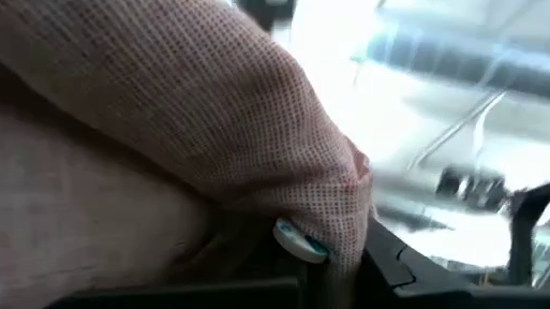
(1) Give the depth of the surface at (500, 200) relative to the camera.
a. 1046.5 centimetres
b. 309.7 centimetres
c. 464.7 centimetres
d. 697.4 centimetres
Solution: b. 309.7 centimetres
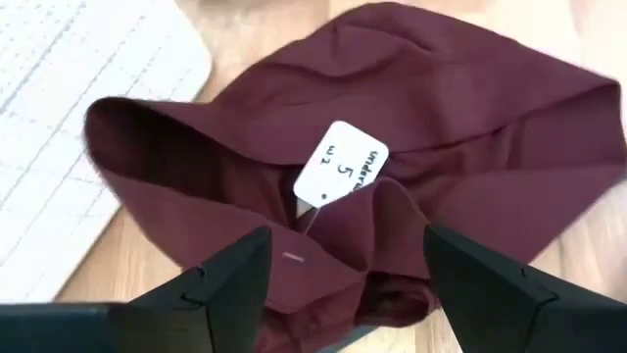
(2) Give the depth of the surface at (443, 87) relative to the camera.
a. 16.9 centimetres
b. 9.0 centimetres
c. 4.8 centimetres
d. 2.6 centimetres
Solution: a. 16.9 centimetres
